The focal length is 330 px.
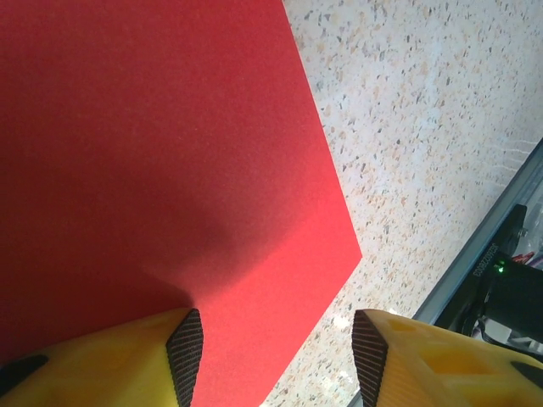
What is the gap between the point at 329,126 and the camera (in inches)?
4.28

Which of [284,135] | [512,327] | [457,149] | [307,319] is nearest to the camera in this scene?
[284,135]

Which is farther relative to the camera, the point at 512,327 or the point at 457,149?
the point at 512,327

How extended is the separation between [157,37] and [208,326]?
0.252ft

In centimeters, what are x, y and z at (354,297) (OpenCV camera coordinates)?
(4.0, 4.5, 15.9)

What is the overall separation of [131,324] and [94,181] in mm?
35

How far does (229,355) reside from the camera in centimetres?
10.8

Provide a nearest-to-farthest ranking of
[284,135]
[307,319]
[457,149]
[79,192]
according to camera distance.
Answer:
1. [79,192]
2. [284,135]
3. [307,319]
4. [457,149]

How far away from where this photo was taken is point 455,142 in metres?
0.188

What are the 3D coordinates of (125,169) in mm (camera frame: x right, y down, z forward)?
(-30, -7, 68)

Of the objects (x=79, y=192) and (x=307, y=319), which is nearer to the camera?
(x=79, y=192)

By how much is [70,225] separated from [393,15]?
11.8cm

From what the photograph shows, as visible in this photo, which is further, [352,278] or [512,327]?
[512,327]

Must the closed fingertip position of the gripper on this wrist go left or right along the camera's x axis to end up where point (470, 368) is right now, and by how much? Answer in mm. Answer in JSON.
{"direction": "right", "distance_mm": 37}

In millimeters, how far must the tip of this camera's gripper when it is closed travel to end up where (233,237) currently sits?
27

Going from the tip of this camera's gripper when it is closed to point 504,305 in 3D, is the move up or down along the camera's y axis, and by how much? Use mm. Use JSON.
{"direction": "down", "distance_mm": 60}

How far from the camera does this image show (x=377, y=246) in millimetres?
159

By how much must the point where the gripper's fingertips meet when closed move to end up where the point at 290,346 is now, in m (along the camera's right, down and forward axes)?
(0.006, 0.024, 0.040)

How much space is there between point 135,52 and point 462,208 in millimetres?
238

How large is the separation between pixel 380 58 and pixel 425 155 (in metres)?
0.069

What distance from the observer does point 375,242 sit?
0.157 metres

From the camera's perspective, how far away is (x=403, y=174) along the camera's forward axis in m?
0.155

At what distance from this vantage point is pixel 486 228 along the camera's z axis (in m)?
0.306

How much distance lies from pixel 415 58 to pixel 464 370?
115 millimetres

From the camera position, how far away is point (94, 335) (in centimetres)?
7.1

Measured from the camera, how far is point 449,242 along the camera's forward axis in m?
0.236

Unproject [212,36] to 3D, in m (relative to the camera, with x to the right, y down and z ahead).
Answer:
(-0.013, -0.037, 0.073)
